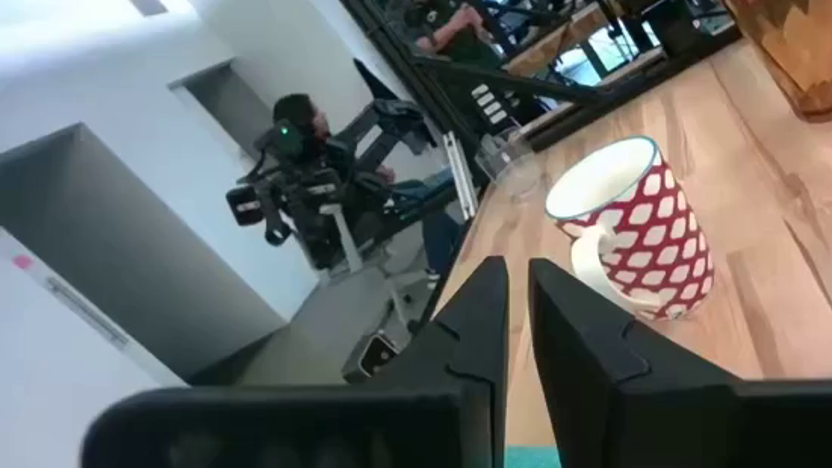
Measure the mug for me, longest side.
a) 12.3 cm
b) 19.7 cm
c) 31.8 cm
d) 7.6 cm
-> a) 12.3 cm
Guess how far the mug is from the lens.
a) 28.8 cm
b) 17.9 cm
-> a) 28.8 cm
